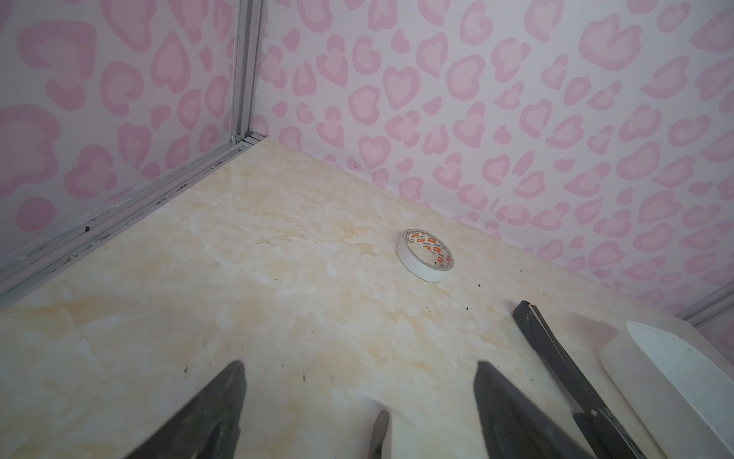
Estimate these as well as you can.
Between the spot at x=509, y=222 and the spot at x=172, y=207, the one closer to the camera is the spot at x=172, y=207.
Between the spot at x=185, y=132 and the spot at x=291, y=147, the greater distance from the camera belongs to the spot at x=291, y=147.
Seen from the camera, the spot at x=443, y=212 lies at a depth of 628 mm.
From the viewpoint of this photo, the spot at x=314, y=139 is 585 mm away.
